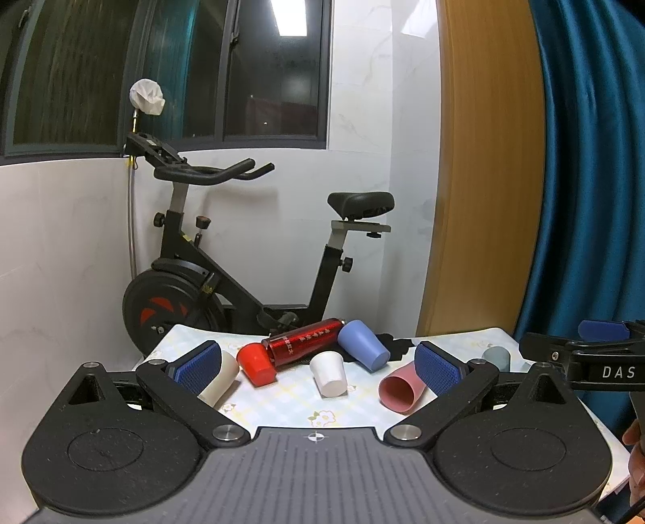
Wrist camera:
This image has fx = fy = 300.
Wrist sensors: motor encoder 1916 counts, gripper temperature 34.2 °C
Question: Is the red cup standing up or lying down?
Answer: Lying on its side

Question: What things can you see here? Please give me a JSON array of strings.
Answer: ["exercise bike", "table", "patterned tablecloth", "cups", "shiny red cylinder", "curtain", "window", "robot gripper"]

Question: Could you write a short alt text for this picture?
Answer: A black gripper with blue pads faces a cloth-covered table scattered with colorful cups, with an exercise bike behind it.

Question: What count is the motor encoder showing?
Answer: 1916 counts

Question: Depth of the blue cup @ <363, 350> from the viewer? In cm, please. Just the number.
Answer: 56.5

